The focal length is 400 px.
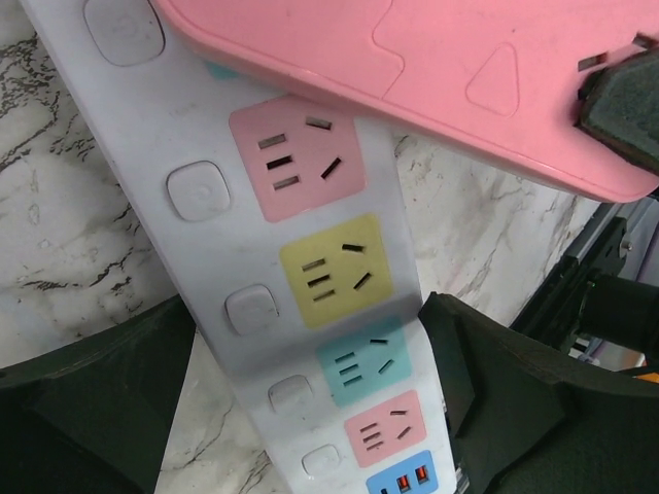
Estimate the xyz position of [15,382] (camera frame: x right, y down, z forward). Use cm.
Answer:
(-5.6, 2.3, 7.0)

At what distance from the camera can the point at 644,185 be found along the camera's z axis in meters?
0.106

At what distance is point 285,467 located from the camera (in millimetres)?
157

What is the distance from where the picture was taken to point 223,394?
0.566 ft

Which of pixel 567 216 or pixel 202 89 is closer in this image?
pixel 202 89

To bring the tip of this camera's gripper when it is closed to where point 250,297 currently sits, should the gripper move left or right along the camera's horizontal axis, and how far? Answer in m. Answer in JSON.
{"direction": "left", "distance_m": 0.019}

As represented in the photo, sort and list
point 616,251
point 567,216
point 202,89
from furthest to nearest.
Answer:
point 616,251 > point 567,216 > point 202,89

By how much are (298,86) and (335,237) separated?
54 mm

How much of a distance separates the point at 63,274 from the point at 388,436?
0.136 meters

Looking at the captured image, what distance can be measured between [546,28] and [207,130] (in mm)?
81

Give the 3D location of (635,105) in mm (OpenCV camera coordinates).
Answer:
(69, -33, 90)

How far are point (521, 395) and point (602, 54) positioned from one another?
0.255 feet

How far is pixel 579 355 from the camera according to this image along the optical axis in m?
0.448

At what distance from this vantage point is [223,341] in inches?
5.09

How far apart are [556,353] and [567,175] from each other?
0.044 metres

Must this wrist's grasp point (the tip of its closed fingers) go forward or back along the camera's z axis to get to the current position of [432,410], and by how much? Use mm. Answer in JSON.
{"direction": "forward", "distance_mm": 23}

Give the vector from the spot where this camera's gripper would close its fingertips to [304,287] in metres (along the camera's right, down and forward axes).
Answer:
(-0.002, -0.007, -0.019)

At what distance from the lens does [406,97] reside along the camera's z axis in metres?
0.082

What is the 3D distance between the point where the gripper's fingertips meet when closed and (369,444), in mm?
67

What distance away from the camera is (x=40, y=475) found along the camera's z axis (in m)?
0.070

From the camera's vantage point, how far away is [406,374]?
15.8cm

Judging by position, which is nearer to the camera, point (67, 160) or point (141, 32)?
point (141, 32)

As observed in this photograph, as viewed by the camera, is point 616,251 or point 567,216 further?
point 616,251

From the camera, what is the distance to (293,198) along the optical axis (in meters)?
0.118

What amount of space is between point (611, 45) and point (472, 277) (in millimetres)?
199

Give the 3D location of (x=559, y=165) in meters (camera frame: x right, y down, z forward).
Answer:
(0.055, -0.021, 0.098)

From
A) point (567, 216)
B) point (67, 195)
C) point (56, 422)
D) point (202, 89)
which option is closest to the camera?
point (56, 422)
